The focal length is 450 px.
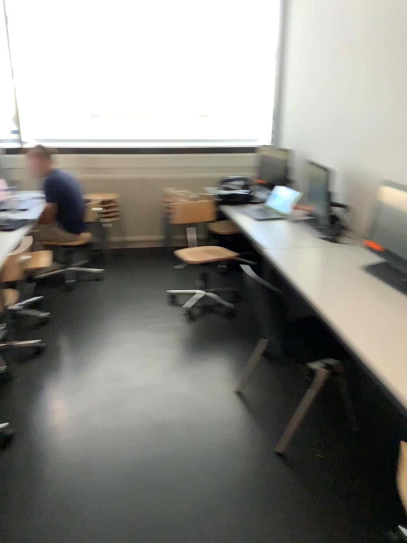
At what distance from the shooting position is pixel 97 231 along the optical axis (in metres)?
4.47

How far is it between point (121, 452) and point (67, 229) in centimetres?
235

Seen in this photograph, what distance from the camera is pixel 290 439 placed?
2.23m

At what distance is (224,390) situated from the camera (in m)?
2.63

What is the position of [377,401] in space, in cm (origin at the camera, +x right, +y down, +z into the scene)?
(98, 76, 253)

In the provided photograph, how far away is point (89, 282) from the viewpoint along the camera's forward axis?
4.05 meters

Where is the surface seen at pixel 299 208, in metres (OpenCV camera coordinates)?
(0.79, -0.48, 3.72)

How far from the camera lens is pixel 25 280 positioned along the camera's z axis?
2.80 metres

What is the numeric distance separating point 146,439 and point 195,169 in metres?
3.37

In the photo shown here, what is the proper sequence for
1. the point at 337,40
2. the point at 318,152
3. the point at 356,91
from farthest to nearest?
the point at 318,152 → the point at 337,40 → the point at 356,91

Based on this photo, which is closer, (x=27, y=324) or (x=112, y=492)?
(x=112, y=492)

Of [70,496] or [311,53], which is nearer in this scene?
[70,496]

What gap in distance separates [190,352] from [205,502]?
1223 millimetres

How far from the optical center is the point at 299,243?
2953 millimetres

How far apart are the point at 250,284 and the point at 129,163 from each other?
1.90 m

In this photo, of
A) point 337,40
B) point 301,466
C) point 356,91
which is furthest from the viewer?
point 337,40

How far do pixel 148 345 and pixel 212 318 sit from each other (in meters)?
0.62

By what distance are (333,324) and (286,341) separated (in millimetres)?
1040

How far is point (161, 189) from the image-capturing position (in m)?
4.97

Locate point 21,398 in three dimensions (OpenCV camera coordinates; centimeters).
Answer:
(-101, 74, 250)

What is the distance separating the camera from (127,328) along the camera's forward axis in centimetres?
331

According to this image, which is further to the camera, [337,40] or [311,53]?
[311,53]

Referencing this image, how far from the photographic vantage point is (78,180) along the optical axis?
453 centimetres
